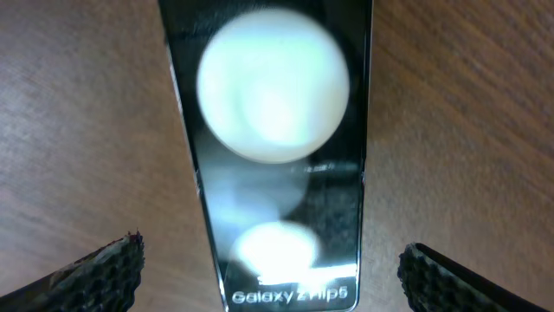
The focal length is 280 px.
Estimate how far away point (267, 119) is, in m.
0.111
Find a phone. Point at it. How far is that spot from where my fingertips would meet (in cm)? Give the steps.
Where the fingertips would meet: pixel (274, 256), depth ≈ 9.5 cm
Phone: pixel (281, 189), depth ≈ 12.2 cm
Forward = object depth - fingertip depth = 12.2 - 9.5 = 2.7 cm
Right of the fingertips ≈ 0.3 cm
Down from the fingertips ≈ -2.0 cm
Straight-line distance = √(forward² + right² + down²) = √(2.7² + 0.3² + (-2.0)²) = 3.4 cm
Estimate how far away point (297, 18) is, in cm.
9.7
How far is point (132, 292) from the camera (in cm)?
8.9
